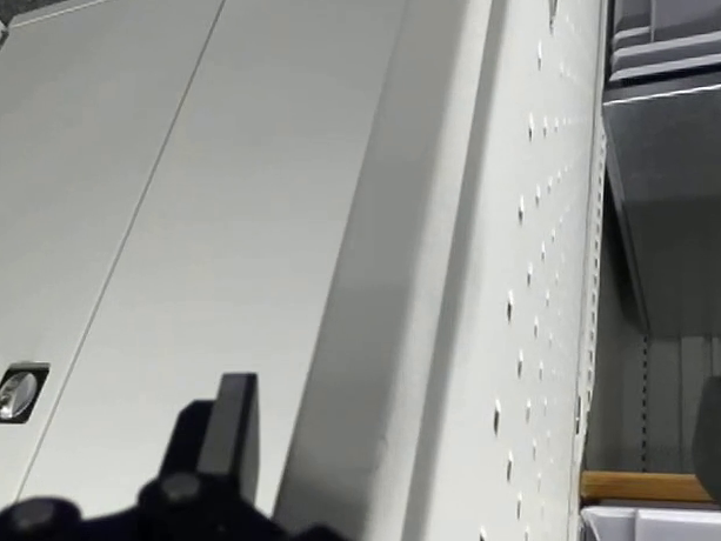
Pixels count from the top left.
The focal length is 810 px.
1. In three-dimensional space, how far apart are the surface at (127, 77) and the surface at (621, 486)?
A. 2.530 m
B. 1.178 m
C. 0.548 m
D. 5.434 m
B
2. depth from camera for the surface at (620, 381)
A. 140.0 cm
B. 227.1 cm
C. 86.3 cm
A
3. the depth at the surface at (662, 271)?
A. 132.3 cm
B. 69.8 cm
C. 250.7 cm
A
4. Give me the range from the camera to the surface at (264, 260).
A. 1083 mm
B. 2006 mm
A
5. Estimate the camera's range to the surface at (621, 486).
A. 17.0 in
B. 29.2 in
B
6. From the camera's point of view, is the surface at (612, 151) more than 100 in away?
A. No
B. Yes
A
